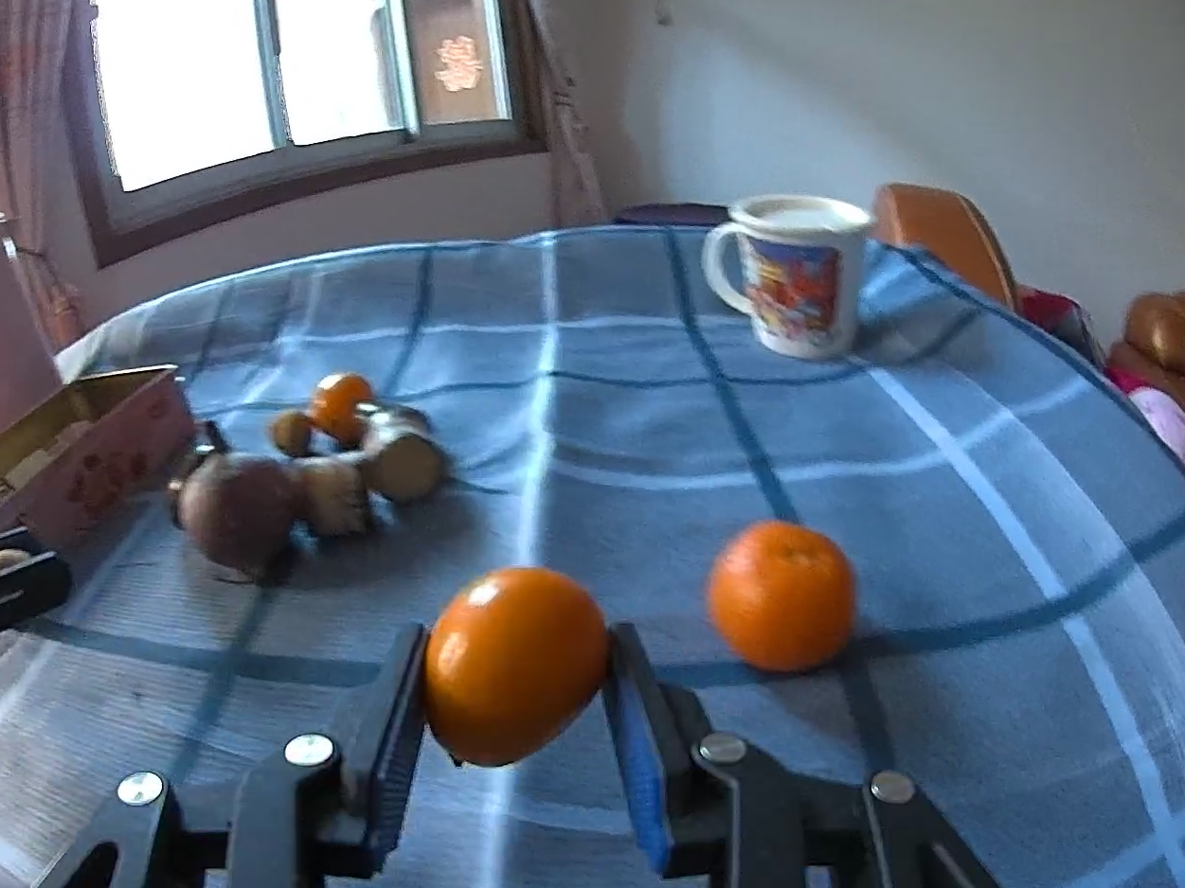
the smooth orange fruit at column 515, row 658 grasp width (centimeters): 4
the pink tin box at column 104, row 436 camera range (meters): 0.27
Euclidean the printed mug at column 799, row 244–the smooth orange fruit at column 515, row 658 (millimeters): 319
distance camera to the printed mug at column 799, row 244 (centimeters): 30
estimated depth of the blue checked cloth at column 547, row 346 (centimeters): 38
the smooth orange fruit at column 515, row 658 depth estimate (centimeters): 10
